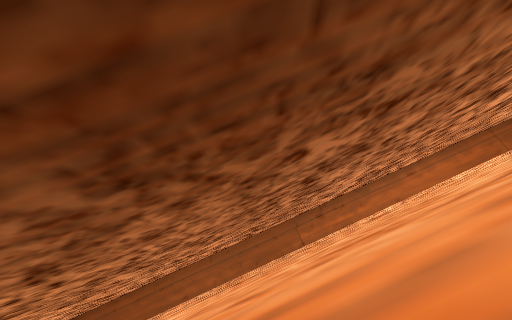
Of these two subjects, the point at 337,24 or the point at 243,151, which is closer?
the point at 337,24

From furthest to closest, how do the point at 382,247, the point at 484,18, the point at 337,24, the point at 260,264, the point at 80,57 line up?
the point at 260,264
the point at 484,18
the point at 337,24
the point at 80,57
the point at 382,247

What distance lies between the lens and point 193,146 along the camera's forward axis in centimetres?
28.2

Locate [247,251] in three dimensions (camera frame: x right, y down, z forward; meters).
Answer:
(-0.043, 0.462, 1.333)

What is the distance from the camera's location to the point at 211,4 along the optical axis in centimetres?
14.8

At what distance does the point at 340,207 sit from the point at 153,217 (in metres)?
1.124

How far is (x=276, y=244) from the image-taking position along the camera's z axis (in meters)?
1.334

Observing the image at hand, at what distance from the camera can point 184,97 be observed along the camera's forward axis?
20.7 centimetres

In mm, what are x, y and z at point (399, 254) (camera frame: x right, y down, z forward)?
(47, 31, 87)

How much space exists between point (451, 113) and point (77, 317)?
1751mm

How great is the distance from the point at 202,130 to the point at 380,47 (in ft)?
0.635

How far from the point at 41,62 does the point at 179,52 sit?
7.2cm

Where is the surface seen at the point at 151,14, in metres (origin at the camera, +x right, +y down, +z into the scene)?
(-0.055, -0.077, 0.139)

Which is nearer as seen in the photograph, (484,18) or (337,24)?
(337,24)

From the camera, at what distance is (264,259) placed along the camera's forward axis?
1314 millimetres

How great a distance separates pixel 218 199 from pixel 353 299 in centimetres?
45.2

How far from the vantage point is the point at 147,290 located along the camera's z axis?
4.293ft

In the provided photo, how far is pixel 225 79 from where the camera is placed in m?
0.208

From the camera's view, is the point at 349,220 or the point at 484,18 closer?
the point at 484,18

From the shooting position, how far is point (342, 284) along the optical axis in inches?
3.23

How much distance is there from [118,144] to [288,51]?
16.1cm

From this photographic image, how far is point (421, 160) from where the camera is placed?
1420 millimetres

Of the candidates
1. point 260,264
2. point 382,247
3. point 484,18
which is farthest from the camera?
point 260,264
